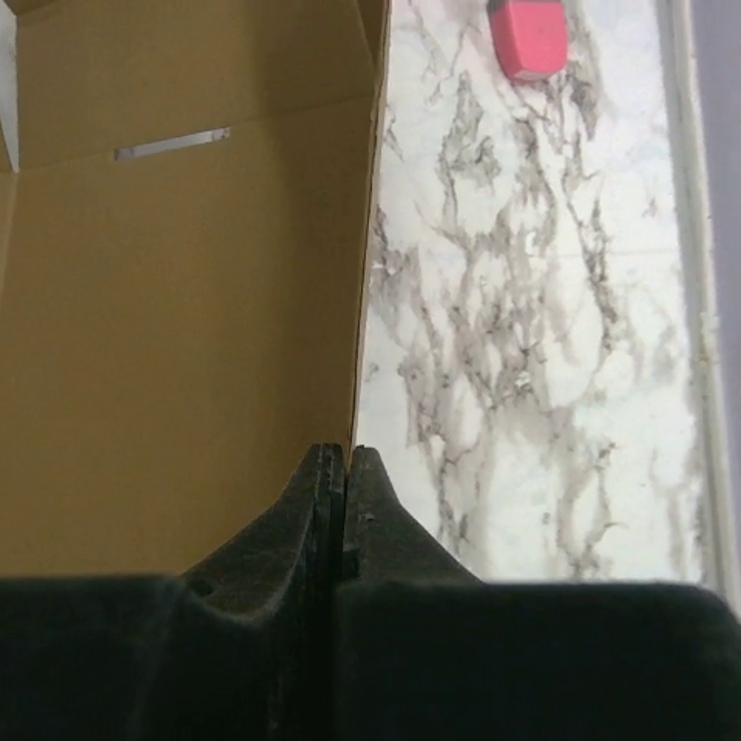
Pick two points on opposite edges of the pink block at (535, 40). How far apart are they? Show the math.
True size ≈ 4.5 cm
Edges: (494, 40), (567, 40)
Size in the image = 567 - 494 = 73 px
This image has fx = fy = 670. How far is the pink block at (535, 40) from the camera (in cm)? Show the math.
Distance = focal length * true size / size in the image = 670 * 4.5 / 73 = 41.3 cm
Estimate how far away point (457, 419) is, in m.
0.404
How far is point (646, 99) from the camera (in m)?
0.467
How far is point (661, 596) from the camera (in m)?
0.033
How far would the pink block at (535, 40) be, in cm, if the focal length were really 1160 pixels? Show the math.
Distance = focal length * true size / size in the image = 1160 * 4.5 / 73 = 71.5 cm
